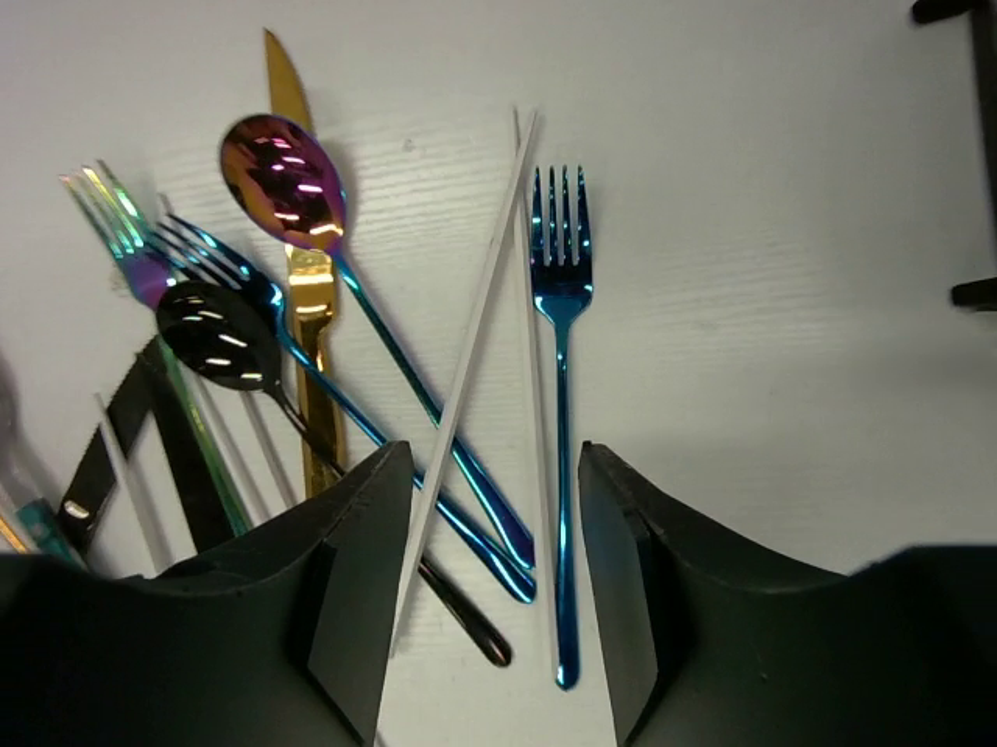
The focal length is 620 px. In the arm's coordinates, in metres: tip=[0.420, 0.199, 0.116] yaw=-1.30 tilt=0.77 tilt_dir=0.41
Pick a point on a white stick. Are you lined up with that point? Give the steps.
White stick: pixel (486, 280)
Going straight down, the gripper lands at: (531, 400)
Error right in the picture ≈ -0.018 m
Error up in the picture ≈ 0.048 m
Picture right, in the arm's axes = (cos(yaw), sin(yaw)) = (cos(-1.30), sin(-1.30)) = (0.267, -0.964)
Picture up, in the arm's axes = (-sin(yaw), cos(yaw)) = (0.964, 0.267)
Move = error right × picture right + error up × picture up = -0.018 × (0.267, -0.964) + 0.048 × (0.964, 0.267) = (0.041, 0.030) m
Target = tip + move = (0.420, 0.199) + (0.041, 0.030) = (0.461, 0.229) m
Distance to move = √(0.041² + 0.030²) = 0.051 m
Lined up (within 0.02 m)? 0.051 ≥ 0.02, so no
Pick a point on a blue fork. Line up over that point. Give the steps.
Blue fork: pixel (560, 391)
Going straight down, the gripper lands at: (531, 400)
Error right in the picture ≈ 0.012 m
Error up in the picture ≈ 0.004 m
Picture right, in the arm's axes = (cos(yaw), sin(yaw)) = (cos(-1.30), sin(-1.30)) = (0.267, -0.964)
Picture up, in the arm's axes = (-sin(yaw), cos(yaw)) = (0.964, 0.267)
Move = error right × picture right + error up × picture up = 0.012 × (0.267, -0.964) + 0.004 × (0.964, 0.267) = (0.007, -0.011) m
Target = tip + move = (0.420, 0.199) + (0.007, -0.011) = (0.427, 0.188) m
Distance to move = √(0.007² + (-0.011)²) = 0.013 m
Lined up to begin with (within 0.02 m)? 0.013 < 0.02, so yes
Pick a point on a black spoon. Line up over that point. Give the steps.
Black spoon: pixel (220, 333)
Going straight down, the gripper lands at: (531, 400)
Error right in the picture ≈ -0.123 m
Error up in the picture ≈ 0.028 m
Picture right, in the arm's axes = (cos(yaw), sin(yaw)) = (cos(-1.30), sin(-1.30)) = (0.267, -0.964)
Picture up, in the arm's axes = (-sin(yaw), cos(yaw)) = (0.964, 0.267)
Move = error right × picture right + error up × picture up = -0.123 × (0.267, -0.964) + 0.028 × (0.964, 0.267) = (-0.006, 0.126) m
Target = tip + move = (0.420, 0.199) + (-0.006, 0.126) = (0.414, 0.325) m
Distance to move = √((-0.006)² + 0.126²) = 0.126 m
Lined up to begin with (within 0.02 m)? 0.126 ≥ 0.02, so no
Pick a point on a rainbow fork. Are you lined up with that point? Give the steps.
Rainbow fork: pixel (114, 210)
Going straight down, the gripper lands at: (531, 400)
Error right in the picture ≈ -0.179 m
Error up in the picture ≈ 0.080 m
Picture right, in the arm's axes = (cos(yaw), sin(yaw)) = (cos(-1.30), sin(-1.30)) = (0.267, -0.964)
Picture up, in the arm's axes = (-sin(yaw), cos(yaw)) = (0.964, 0.267)
Move = error right × picture right + error up × picture up = -0.179 × (0.267, -0.964) + 0.080 × (0.964, 0.267) = (0.029, 0.194) m
Target = tip + move = (0.420, 0.199) + (0.029, 0.194) = (0.449, 0.393) m
Distance to move = √(0.029² + 0.194²) = 0.196 m
Lined up (within 0.02 m)? 0.196 ≥ 0.02, so no
